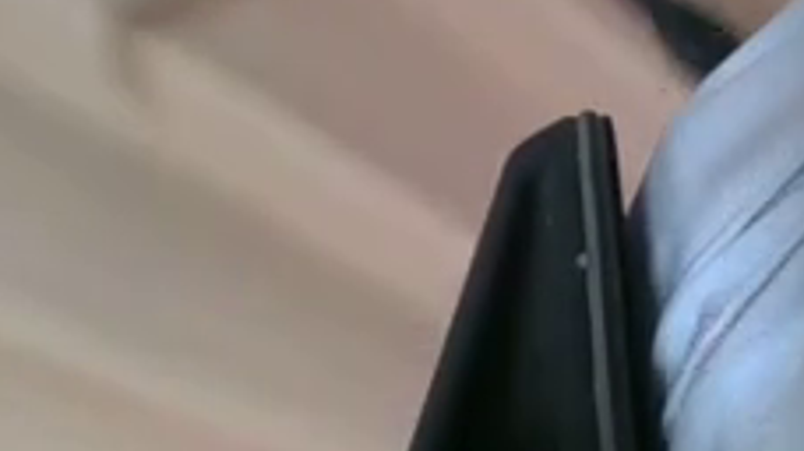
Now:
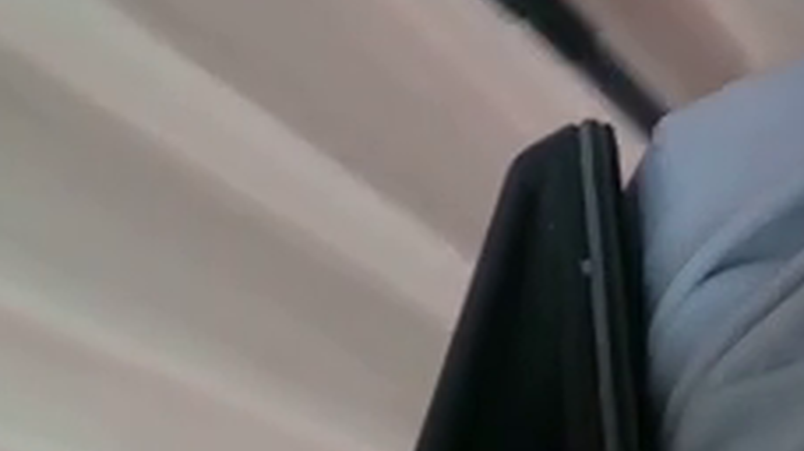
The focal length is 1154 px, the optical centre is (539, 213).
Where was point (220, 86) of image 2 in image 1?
[410, 196]
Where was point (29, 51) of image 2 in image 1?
[233, 181]
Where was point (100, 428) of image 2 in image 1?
out of view
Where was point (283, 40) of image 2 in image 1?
[466, 145]
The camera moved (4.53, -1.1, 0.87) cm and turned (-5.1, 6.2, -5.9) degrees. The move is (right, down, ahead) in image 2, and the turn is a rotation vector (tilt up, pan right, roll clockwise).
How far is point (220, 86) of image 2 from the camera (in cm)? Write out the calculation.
In image 1: (410, 196)
Lens distortion: small
Without the rotation = (410, 196) rotated by (5.1, -6.2, 5.9) degrees = (288, 72)
Disparity in x = 288 − 220 = 68 px
Pixels from centre = 288 − 539 = -251 px
Depth = (focal length × move right − pixels from centre × move ahead) ÷ disparity = (1154 × 4.53 − (-251) × 0.87) ÷ 68 = (5227.62 − (-218.37)) ÷ 68 = 5445.99 ÷ 68 = 80.1 cm
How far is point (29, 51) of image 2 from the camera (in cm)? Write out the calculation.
In image 1: (233, 181)
Lens distortion: small
Without the rotation = (233, 181) rotated by (5.1, -6.2, 5.9) degrees = (103, 35)
Disparity in x = 103 − 29 = 74 px
Pixels from centre = 103 − 539 = -436 px
Depth = (focal length × move right − pixels from centre × move ahead) ÷ disparity = (1154 × 4.53 − (-436) × 0.87) ÷ 74 = (5227.62 − (-379.32)) ÷ 74 = 5606.94 ÷ 74 = 75.8 cm
